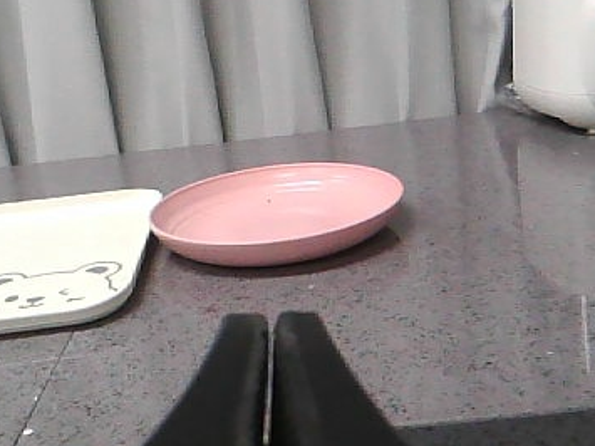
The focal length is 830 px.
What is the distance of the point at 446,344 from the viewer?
0.458 m

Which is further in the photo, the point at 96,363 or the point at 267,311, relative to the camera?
the point at 267,311

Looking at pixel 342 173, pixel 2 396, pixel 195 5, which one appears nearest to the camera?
pixel 2 396

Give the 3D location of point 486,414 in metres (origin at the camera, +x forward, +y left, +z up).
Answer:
(0.392, -0.087, -0.088)

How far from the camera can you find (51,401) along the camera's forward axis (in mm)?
443

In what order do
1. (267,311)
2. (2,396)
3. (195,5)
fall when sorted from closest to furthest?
(2,396) → (267,311) → (195,5)

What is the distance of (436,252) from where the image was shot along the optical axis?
58.5cm

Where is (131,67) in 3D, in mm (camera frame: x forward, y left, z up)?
(991, 201, 188)

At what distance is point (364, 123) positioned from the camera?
101.5cm

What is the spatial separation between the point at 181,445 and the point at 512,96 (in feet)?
3.121

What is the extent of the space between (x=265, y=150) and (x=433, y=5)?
261mm

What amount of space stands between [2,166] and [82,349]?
58.2cm

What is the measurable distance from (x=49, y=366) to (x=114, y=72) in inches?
22.82

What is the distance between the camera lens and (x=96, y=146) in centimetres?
100.3

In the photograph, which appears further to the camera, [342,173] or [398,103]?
[398,103]

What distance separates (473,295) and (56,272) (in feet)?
0.988

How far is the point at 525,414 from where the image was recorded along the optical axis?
0.391 metres

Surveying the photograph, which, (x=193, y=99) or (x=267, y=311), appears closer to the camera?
(x=267, y=311)

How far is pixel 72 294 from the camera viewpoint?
570 millimetres

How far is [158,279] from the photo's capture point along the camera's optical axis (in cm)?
58.9

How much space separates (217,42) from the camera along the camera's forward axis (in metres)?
0.987

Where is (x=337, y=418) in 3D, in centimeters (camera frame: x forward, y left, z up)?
(8.9, -0.4, -2.0)

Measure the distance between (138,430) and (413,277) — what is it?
0.216 metres
